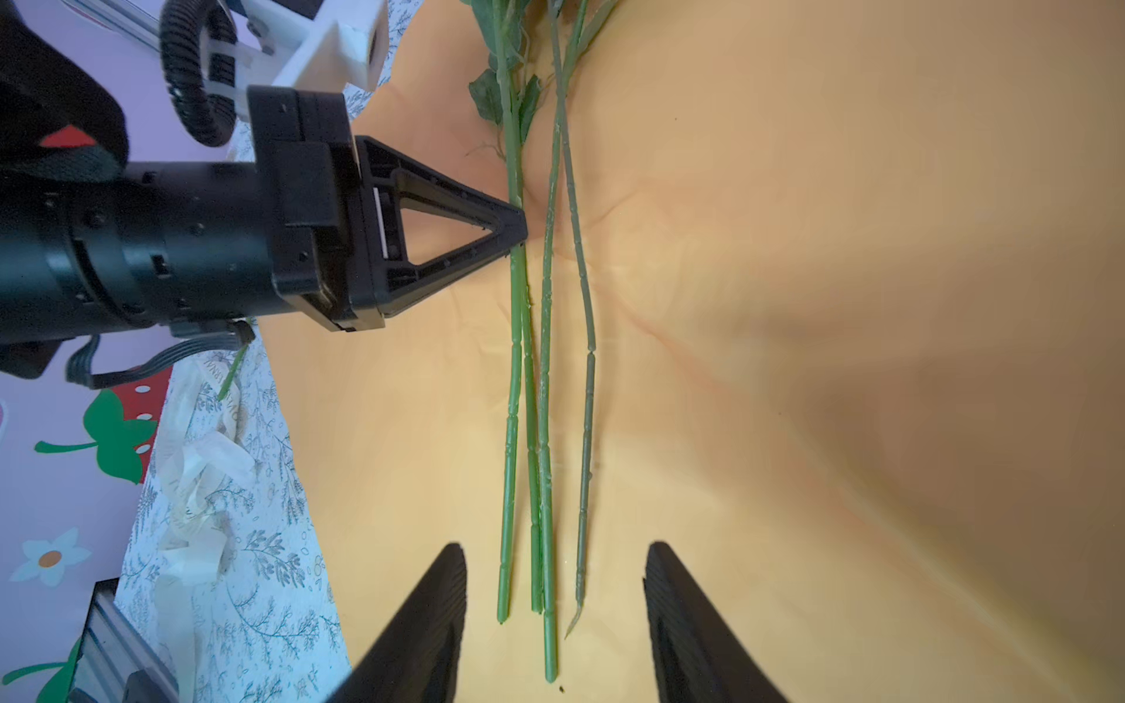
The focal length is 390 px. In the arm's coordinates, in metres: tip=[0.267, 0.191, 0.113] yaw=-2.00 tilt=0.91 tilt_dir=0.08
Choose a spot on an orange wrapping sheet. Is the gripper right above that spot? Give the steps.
Orange wrapping sheet: at (849, 179)
Where the gripper would land: (670, 520)
Gap right in the picture ≈ 0.089 m
Gap up in the picture ≈ 0.129 m
Picture right, in the arm's axes = (cos(yaw), sin(yaw)) = (cos(-2.00), sin(-2.00)) = (-0.416, -0.909)
Picture up, in the arm's axes = (-sin(yaw), cos(yaw)) = (0.909, -0.416)
Move = gap right × picture right + gap up × picture up = 0.089 × (-0.416, -0.909) + 0.129 × (0.909, -0.416) = (0.080, -0.135) m
Target = tip + move = (0.267, 0.191) + (0.080, -0.135) = (0.347, 0.056) m
Length of the move = √(0.080² + (-0.135)²) = 0.157 m
Lined up (within 0.02 m)? 0.157 ≥ 0.02, so no
